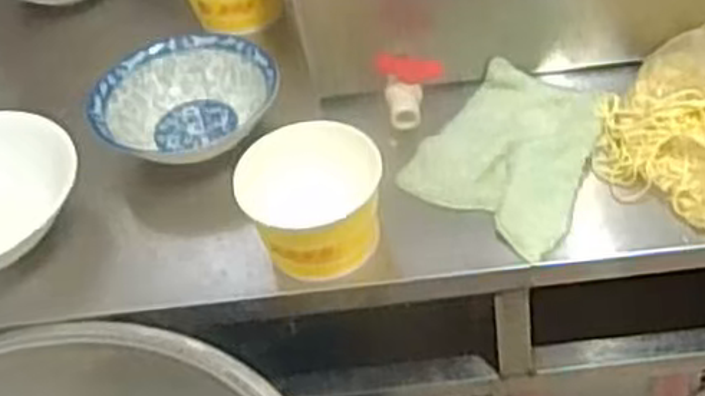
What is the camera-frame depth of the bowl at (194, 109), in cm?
94.5
